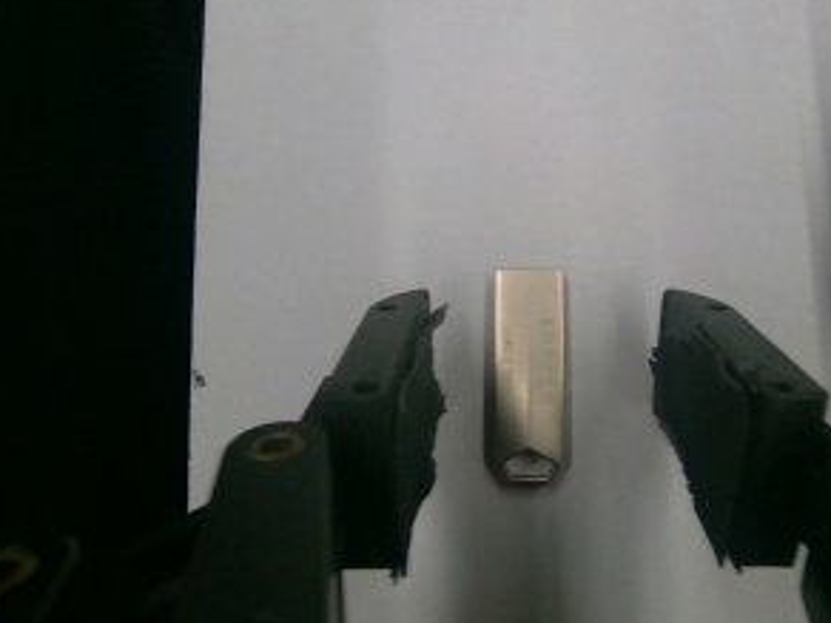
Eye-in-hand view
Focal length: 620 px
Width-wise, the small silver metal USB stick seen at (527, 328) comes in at 0.014 meters.
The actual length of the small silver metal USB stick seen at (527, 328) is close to 0.038 meters.
